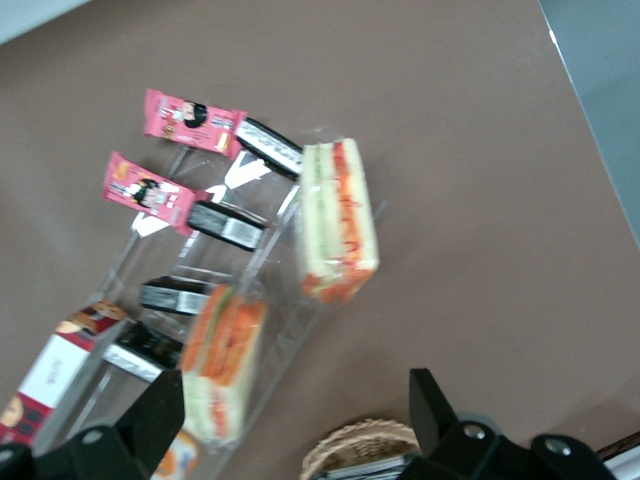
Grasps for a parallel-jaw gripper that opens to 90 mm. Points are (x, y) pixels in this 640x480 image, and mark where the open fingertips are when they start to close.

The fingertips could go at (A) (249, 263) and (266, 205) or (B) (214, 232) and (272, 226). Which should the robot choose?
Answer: A

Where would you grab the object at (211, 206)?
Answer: [[223, 248], [241, 201]]

